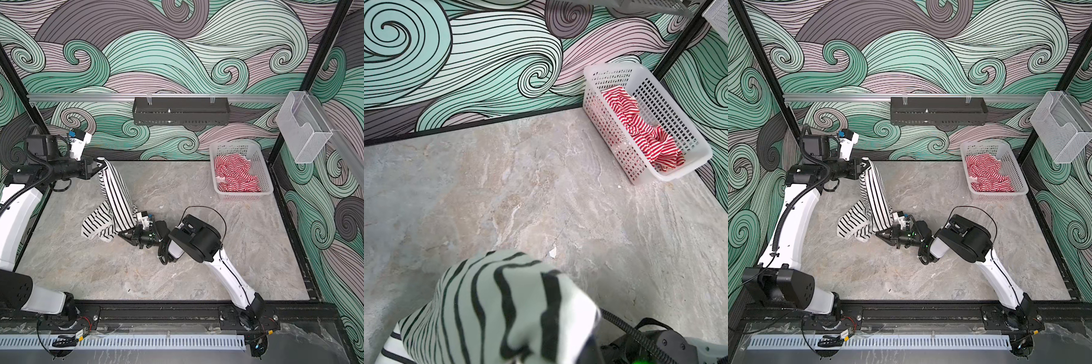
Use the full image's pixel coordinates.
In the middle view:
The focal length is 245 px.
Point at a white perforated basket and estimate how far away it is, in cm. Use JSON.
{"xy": [693, 138], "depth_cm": 66.2}
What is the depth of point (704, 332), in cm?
49.7
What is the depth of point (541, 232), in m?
0.475
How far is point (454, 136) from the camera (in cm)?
51.0
